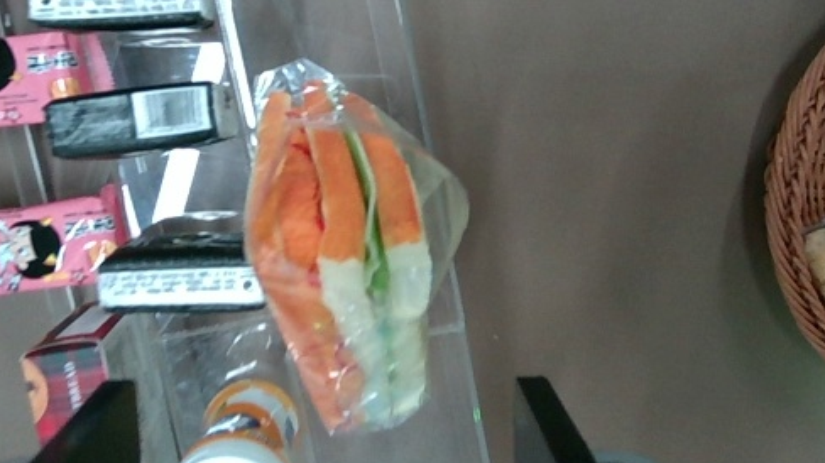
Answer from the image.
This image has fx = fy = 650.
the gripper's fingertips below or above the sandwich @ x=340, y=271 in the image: below
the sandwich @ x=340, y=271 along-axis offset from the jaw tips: 0.026 m
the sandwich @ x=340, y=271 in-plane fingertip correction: 0.001 m to the right and 0.020 m up
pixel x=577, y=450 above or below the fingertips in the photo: below
